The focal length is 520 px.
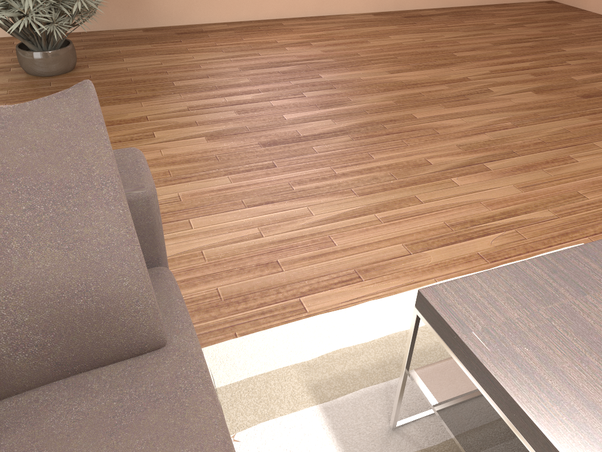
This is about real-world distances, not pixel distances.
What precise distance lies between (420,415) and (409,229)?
1036 millimetres

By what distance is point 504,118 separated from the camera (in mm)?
3599

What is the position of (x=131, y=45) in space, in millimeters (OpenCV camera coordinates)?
(-1541, -1643, 4738)

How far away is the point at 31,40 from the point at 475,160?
3321 mm

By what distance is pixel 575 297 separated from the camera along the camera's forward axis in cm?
126

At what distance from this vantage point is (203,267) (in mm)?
2185

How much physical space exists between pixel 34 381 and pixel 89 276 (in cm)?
22

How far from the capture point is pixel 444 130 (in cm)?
340

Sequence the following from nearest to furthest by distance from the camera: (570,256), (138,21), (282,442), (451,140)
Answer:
1. (570,256)
2. (282,442)
3. (451,140)
4. (138,21)

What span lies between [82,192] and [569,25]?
6.33 meters

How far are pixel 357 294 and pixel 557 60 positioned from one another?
3829 millimetres

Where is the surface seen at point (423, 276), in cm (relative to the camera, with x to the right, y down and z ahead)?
(51, 21, 218)

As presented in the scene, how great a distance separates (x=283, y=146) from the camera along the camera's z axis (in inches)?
123

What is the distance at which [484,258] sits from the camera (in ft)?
7.52

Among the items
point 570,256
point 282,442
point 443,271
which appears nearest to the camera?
point 570,256

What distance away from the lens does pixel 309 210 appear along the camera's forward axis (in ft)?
8.43

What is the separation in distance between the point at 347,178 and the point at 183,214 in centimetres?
91

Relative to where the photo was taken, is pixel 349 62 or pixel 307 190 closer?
pixel 307 190

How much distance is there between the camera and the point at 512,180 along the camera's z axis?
9.43 ft

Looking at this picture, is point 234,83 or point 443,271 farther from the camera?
point 234,83

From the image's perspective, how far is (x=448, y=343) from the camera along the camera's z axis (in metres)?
1.19

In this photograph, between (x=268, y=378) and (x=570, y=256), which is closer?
(x=570, y=256)

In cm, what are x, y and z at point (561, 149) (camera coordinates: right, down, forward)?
(161, -47, 323)
